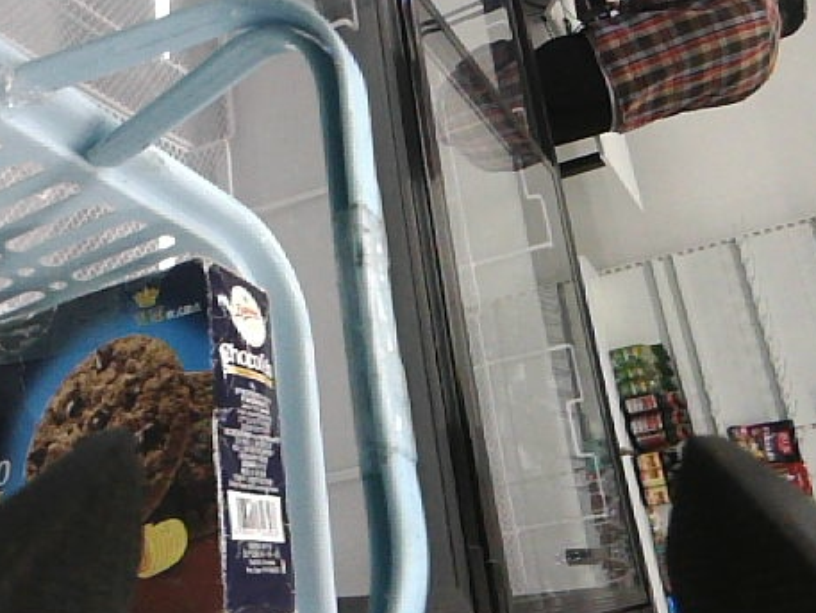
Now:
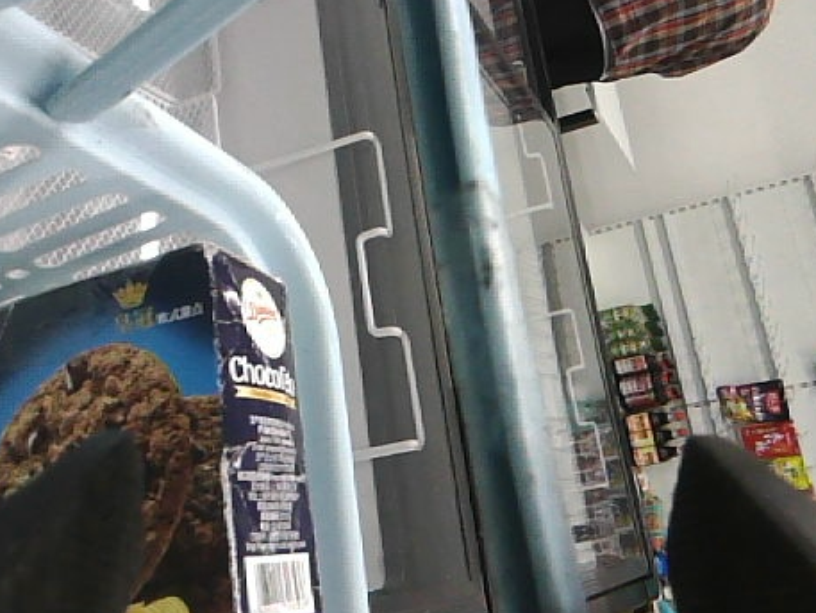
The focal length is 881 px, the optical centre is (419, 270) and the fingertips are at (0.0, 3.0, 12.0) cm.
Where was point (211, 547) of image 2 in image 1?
[203, 482]
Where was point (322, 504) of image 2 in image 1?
[293, 464]
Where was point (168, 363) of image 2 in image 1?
[174, 348]
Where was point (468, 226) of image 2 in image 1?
[351, 231]
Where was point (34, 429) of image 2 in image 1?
[72, 399]
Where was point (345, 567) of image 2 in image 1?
[312, 516]
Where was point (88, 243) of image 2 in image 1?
[115, 261]
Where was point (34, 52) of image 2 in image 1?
[80, 117]
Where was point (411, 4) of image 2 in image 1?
[328, 91]
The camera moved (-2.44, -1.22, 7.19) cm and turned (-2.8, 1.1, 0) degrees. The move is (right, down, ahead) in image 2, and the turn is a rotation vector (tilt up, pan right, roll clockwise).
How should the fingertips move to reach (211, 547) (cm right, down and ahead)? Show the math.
Same point in image 1: (203, 482)
Lens distortion: small
Corrected for the turn = (203, 482) rotated by (2.8, -1.1, 0) degrees = (187, 438)
Parallax in y = 438 − 547 = -109 px
Pixels from centre = 438 − 270 = 168 px
Depth = (focal length × move down − pixels from centre × move ahead) ÷ parallax = (881 × (-1.22) − 168 × 7.19) ÷ (-109) = (-1074.82 − 1207.92) ÷ (-109) = -2282.74 ÷ (-109) = 20.9 cm
Right of the camera = (x − centre x) × depth ÷ focal length = (211 − 419) × 20.9 ÷ 881 = -4.9 cm
Down from the camera = (y − centre y) × depth ÷ focal length = (547 − 270) × 20.9 ÷ 881 = 6.6 cm
Offset = (right, down, depth) − fingertips = (-4.9, 6.6, 20.9) − (0.0, 3.0, 12.0) = (-4.9, 3.6, 8.9) cm
Would closing now pinch that exact spot? no
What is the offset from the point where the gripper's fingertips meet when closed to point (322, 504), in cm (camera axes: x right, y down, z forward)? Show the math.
Same point in image 1: (293, 464)
Lens distortion: small
Corrected for the turn = (293, 464) rotated by (2.8, -1.1, 0) degrees = (277, 420)
Parallax in y = 420 − 504 = -84 px
Pixels from centre = 420 − 270 = 150 px
Depth = (focal length × move down − pixels from centre × move ahead) ÷ parallax = (881 × (-1.22) − 150 × 7.19) ÷ (-84) = (-1074.82 − 1078.5) ÷ (-84) = -2153.32 ÷ (-84) = 25.6 cm
Right of the camera = (x − centre x) × depth ÷ focal length = (322 − 419) × 25.6 ÷ 881 = -2.8 cm
Down from the camera = (y − centre y) × depth ÷ focal length = (504 − 270) × 25.6 ÷ 881 = 6.8 cm
Offset = (right, down, depth) − fingertips = (-2.8, 6.8, 25.6) − (0.0, 3.0, 12.0) = (-2.8, 3.8, 13.6) cm
Would closing now pinch that exact spot? no
